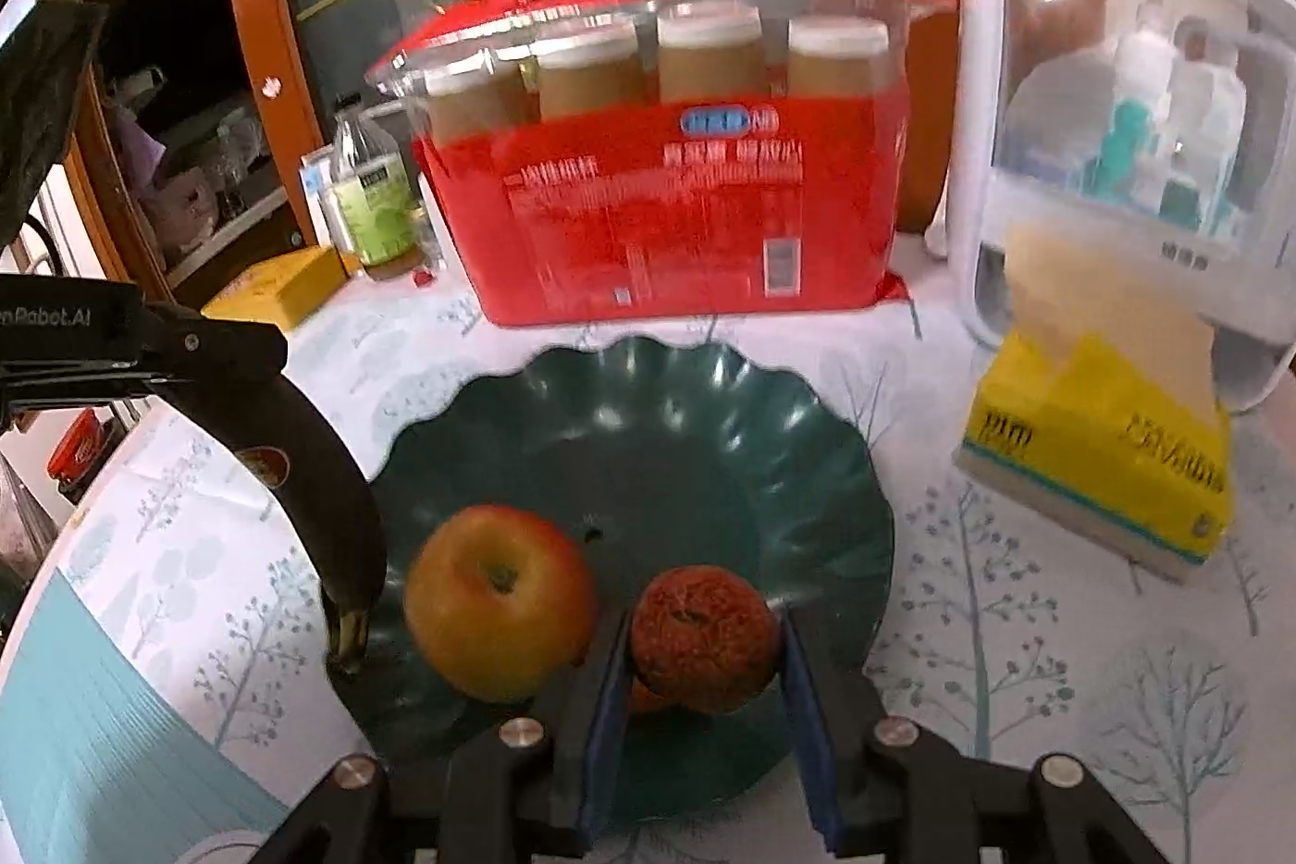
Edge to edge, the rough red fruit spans 3 cm.
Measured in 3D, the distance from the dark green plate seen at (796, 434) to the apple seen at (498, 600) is 15 cm.
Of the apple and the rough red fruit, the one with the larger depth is the apple.
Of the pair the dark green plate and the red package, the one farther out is the red package.
